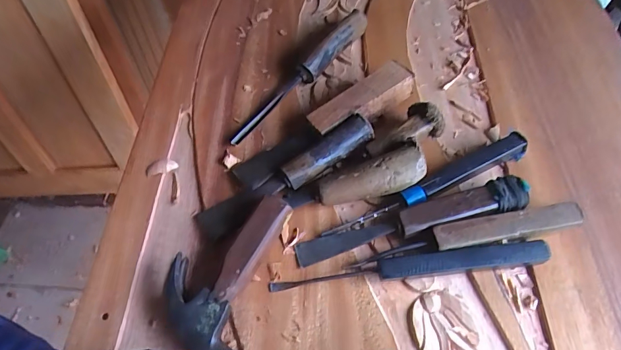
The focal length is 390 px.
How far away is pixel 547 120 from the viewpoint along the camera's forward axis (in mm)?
426

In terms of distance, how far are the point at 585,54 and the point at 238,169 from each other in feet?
1.448

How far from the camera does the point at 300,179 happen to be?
38.9cm

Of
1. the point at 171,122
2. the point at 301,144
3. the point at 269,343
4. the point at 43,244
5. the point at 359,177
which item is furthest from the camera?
the point at 43,244

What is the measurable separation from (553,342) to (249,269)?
0.856ft

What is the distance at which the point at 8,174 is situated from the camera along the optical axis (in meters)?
1.290

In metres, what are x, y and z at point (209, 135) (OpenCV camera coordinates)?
(-0.116, -0.046, 0.451)

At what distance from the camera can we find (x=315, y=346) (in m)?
0.329

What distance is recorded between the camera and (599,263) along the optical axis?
35.6 cm

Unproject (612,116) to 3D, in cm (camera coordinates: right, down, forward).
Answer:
(32.7, -6.3, 42.6)

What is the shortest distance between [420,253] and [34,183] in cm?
142.3

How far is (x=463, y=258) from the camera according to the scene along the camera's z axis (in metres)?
0.344

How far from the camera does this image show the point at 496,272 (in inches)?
14.04

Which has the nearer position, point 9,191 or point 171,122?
point 171,122

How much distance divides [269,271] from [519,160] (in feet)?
0.918

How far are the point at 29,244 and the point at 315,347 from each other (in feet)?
4.564

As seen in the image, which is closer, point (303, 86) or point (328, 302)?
point (328, 302)

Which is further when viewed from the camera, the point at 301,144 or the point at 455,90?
the point at 455,90

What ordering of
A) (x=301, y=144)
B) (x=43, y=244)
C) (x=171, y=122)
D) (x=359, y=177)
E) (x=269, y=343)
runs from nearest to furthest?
(x=269, y=343), (x=359, y=177), (x=301, y=144), (x=171, y=122), (x=43, y=244)

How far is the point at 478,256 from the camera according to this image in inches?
13.61

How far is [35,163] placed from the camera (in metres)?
1.271

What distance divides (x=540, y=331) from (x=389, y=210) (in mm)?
160

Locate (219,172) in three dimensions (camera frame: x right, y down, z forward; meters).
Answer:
(-0.097, -0.003, 0.422)
